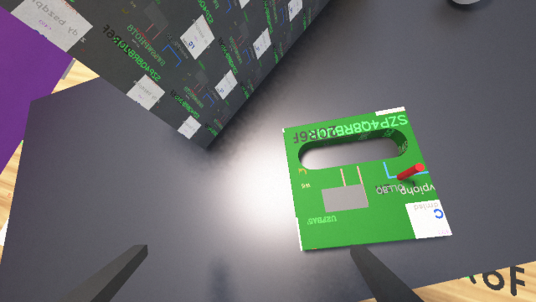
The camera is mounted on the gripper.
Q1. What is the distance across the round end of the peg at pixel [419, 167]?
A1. Roughly 5 mm

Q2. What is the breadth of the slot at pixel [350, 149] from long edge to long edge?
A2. Roughly 26 mm

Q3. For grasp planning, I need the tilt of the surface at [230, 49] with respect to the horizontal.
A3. Roughly 90 deg

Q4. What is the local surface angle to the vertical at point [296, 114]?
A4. Roughly 90 deg

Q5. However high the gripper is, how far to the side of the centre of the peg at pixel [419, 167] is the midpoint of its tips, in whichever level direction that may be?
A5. Roughly 114 mm

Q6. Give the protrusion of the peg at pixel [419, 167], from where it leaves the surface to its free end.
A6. Roughly 32 mm

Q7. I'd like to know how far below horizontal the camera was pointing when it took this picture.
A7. Roughly 69 deg

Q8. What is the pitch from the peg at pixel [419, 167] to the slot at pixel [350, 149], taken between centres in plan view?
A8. Roughly 42 mm

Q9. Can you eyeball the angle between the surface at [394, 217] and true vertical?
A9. Roughly 90 deg

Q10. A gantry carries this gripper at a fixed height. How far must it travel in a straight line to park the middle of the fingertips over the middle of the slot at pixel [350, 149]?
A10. Roughly 101 mm

